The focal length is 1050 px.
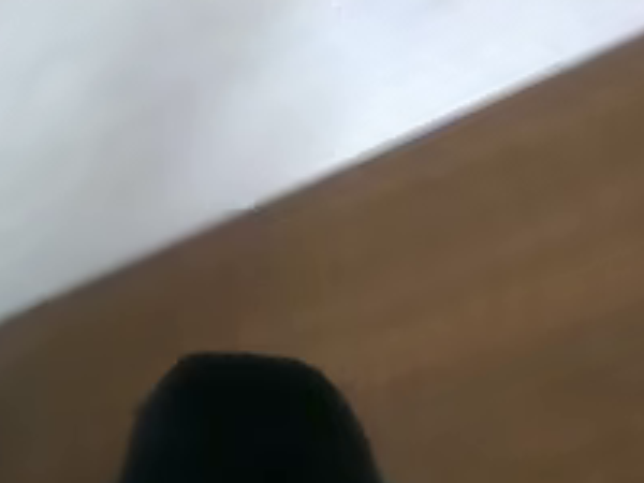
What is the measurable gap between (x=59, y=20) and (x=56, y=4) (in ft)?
0.037

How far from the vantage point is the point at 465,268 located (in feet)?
2.005

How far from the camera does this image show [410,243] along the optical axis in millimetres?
636

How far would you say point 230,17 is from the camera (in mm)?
556

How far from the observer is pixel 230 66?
0.588m

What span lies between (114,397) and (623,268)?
1.086 ft

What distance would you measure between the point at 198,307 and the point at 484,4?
0.877 feet

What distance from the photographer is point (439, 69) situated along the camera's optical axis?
0.620 m

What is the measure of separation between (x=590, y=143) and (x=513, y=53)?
0.067 m

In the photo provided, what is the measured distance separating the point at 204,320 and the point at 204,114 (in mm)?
145

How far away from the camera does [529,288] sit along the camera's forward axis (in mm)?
589

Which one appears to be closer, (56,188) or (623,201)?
(623,201)

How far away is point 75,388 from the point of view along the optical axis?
71.8 centimetres

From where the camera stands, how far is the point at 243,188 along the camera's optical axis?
0.690 metres

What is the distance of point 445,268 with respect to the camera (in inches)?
24.28

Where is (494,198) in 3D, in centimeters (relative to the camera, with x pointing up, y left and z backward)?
(2.6, -9.5, -62.1)

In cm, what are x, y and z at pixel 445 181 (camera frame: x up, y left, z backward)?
(3.6, -7.1, -64.2)

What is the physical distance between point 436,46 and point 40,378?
0.364 metres

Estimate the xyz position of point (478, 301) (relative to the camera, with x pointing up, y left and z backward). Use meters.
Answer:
(-0.032, -0.082, -0.600)
